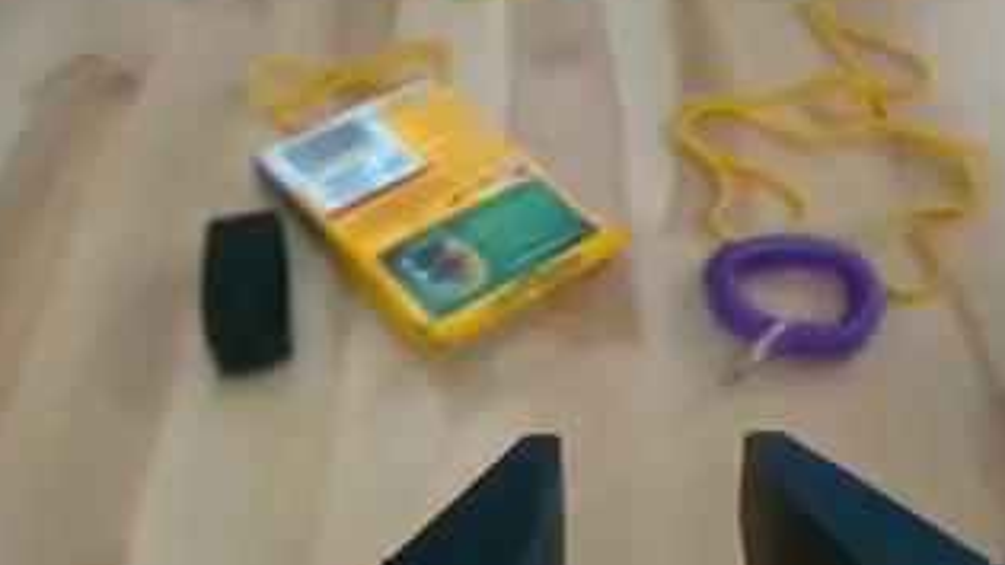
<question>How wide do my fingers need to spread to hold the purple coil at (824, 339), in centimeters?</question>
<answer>5.4 centimeters wide.</answer>
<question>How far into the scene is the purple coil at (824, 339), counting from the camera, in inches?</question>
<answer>It's 12.1 inches away.</answer>
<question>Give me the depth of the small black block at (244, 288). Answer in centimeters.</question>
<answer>28.8 centimeters, roughly.</answer>
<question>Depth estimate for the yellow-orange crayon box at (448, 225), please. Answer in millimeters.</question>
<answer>Maybe 326 millimeters.</answer>
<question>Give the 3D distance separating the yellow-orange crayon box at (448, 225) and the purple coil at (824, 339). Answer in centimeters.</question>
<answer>I get 12.0 centimeters.</answer>
